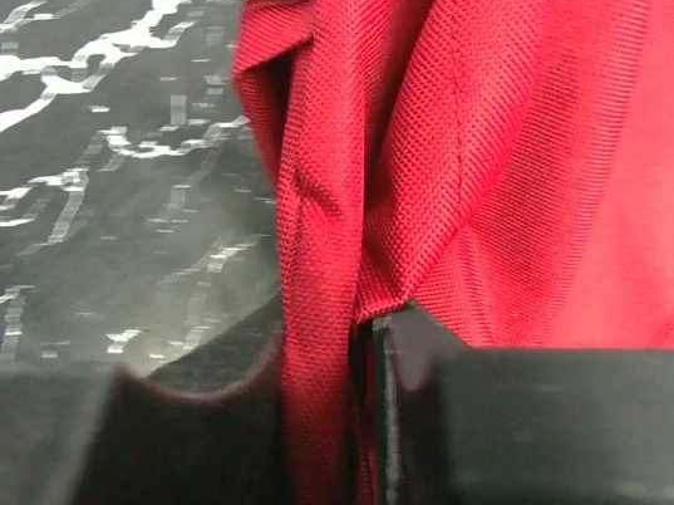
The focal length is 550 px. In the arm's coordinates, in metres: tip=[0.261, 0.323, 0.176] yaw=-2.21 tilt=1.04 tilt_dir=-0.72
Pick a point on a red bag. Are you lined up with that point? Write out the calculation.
Red bag: at (580, 140)
Going straight down, the gripper lands at: (343, 273)
Error right in the image ≈ 0.062 m
Error up in the image ≈ 0.035 m
Image right, in the arm's axes = (cos(yaw), sin(yaw)) = (cos(-2.21), sin(-2.21)) = (-0.597, -0.803)
Image up, in the arm's axes = (-sin(yaw), cos(yaw)) = (0.803, -0.597)
Move = error right × image right + error up × image up = 0.062 × (-0.597, -0.803) + 0.035 × (0.803, -0.597) = (-0.009, -0.071) m
New position = tip + move = (0.261, 0.323) + (-0.009, -0.071) = (0.252, 0.252) m
Length of the move = √((-0.009)² + (-0.071)²) = 0.072 m
Lined up (within 0.02 m)? 0.072 ≥ 0.02, so no
